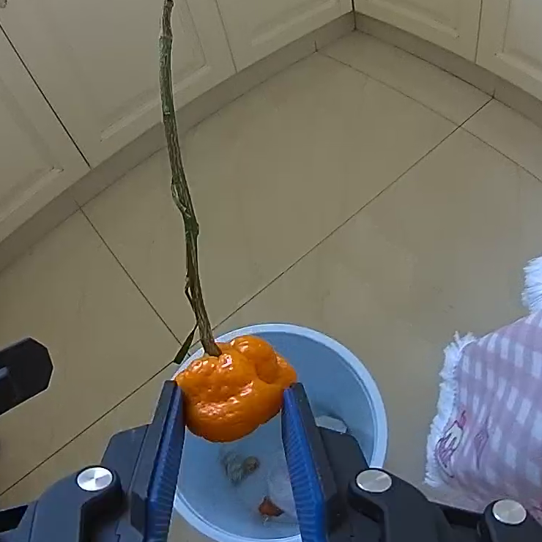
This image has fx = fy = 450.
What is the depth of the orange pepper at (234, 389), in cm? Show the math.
Physical size ≈ 2.5 cm
Edges: (210, 354), (259, 425)
Size in pixels = sqrt((259 - 210)^2 + (425 - 354)^2) = 86 px
Distance = focal length * physical size / size in pixels = 450 * 2.5 / 86 = 13.1 cm
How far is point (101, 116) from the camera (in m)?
0.92
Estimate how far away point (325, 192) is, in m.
0.92
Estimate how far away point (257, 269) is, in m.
0.86
